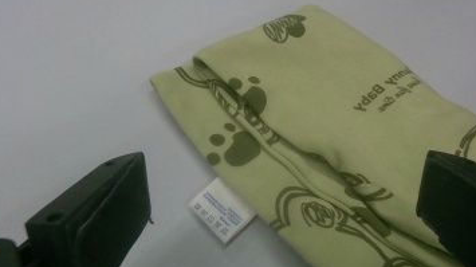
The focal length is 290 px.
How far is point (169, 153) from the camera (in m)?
0.151
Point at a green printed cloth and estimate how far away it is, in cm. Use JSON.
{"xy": [313, 121], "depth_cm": 15.7}
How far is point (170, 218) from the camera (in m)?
0.134
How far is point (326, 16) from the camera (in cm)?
19.7
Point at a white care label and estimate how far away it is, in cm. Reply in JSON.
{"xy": [219, 207], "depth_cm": 13.7}
